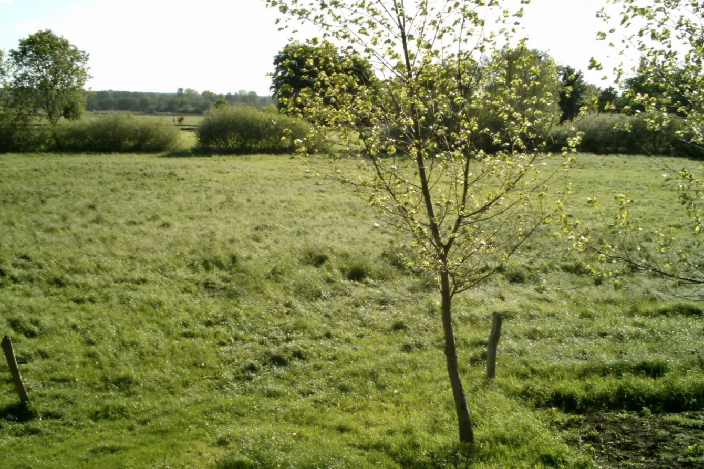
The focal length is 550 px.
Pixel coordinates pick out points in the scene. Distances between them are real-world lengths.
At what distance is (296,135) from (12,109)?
2543 cm

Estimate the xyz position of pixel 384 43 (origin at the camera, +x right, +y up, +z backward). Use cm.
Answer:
(47, 275, -790)

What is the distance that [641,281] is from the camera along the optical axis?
1810 cm

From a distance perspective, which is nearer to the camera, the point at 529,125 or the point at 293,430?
the point at 529,125

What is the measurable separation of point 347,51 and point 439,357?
792 centimetres

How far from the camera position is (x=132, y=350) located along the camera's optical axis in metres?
13.5

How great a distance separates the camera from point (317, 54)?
799 centimetres

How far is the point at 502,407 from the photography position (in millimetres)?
10218

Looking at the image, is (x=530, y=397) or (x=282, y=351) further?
(x=282, y=351)

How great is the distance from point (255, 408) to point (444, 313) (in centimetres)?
483

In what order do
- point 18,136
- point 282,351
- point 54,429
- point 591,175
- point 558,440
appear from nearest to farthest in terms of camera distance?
point 558,440, point 54,429, point 282,351, point 591,175, point 18,136

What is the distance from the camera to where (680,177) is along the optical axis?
25.9 ft

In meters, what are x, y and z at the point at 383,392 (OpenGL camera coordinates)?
(0.66, -3.33, -11.56)

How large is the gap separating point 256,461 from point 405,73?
20.7 ft

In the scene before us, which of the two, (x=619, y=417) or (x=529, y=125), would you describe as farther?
(x=619, y=417)

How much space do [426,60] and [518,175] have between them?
2.10 m

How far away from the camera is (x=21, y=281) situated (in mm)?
16785

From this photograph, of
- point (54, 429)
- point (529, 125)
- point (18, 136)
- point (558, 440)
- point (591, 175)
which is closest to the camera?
point (529, 125)

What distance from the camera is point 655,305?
15.8m

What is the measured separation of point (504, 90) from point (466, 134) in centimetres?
78

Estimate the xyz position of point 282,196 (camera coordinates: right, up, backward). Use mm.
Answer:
(-3808, 2121, -30539)

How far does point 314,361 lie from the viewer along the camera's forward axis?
13.2 meters

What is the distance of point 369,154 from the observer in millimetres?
7936
